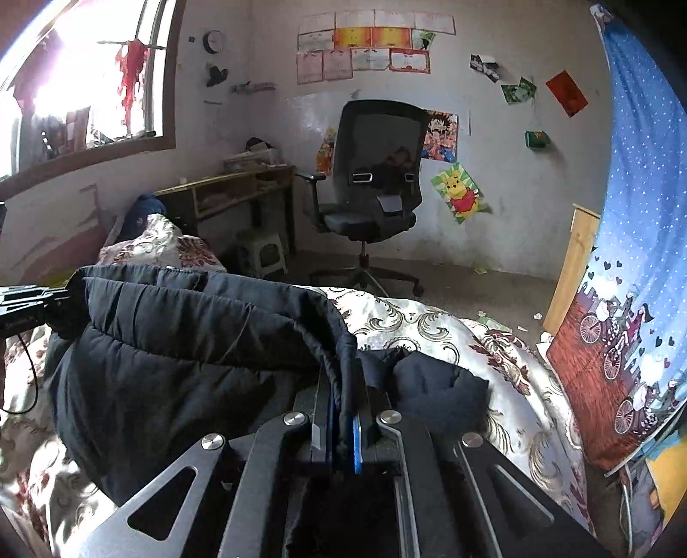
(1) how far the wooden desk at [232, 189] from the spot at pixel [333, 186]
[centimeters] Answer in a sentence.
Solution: A string stretched from the wooden desk at [232, 189] to the spot at pixel [333, 186] would measure 54.4 cm.
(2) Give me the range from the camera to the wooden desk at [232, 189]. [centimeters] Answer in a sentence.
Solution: The wooden desk at [232, 189] has a depth from the camera of 113.9 cm.
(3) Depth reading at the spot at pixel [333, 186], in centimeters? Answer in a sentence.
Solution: In camera coordinates, the spot at pixel [333, 186] has a depth of 96.1 cm.
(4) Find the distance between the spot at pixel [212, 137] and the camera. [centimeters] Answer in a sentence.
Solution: The depth of the spot at pixel [212, 137] is 130.2 cm.
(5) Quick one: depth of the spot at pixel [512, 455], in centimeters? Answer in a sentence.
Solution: The spot at pixel [512, 455] lies at roughly 21.3 cm from the camera.
